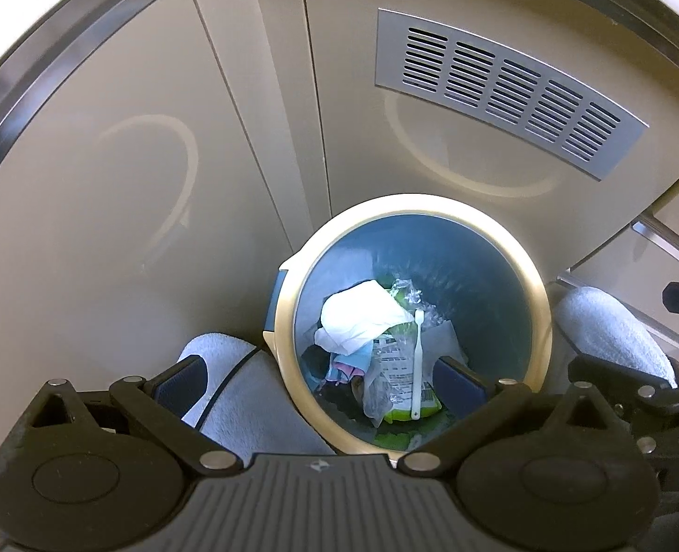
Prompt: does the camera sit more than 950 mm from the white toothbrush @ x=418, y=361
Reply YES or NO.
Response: NO

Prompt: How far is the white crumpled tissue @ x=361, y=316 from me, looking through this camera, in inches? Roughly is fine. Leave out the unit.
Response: 18

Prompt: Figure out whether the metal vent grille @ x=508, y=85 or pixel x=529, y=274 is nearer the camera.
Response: metal vent grille @ x=508, y=85

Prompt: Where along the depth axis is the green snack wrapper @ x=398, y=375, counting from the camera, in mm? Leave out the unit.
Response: 504

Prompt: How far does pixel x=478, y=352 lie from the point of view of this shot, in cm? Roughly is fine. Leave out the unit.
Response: 50

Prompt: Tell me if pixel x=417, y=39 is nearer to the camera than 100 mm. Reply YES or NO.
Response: NO

